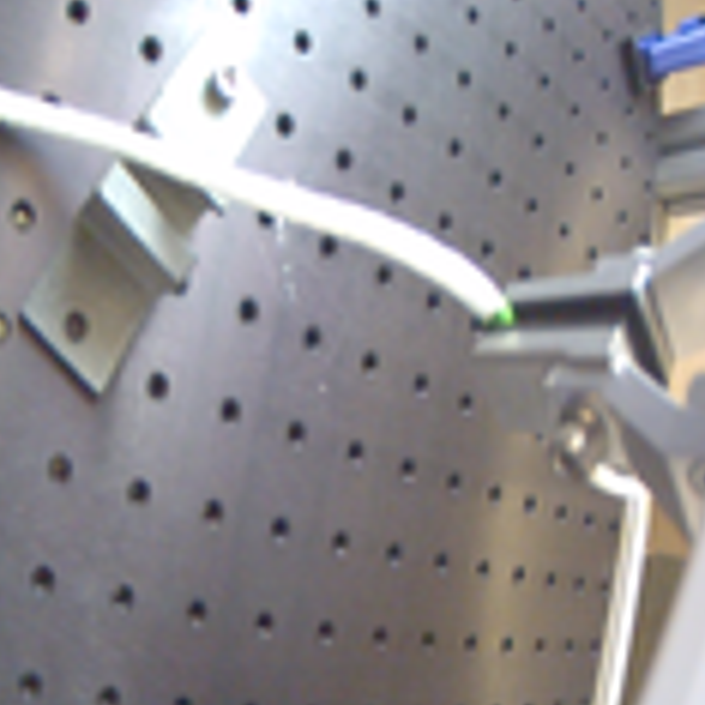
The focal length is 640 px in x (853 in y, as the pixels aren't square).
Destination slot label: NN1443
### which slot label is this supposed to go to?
NN1443

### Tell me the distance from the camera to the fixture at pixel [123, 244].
Around 161 mm

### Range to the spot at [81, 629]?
Around 171 mm

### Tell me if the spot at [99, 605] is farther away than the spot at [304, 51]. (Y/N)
N

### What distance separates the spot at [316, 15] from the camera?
Around 214 mm

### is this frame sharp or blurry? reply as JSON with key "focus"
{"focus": "blurry"}

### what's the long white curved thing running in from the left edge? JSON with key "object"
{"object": "white cable or tube"}

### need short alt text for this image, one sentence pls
A white cable runs over a perforated metal board toward a grey gripper.

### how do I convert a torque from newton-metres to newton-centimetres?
Multiply the newton-metre value by 100 to get newton-centimetres.

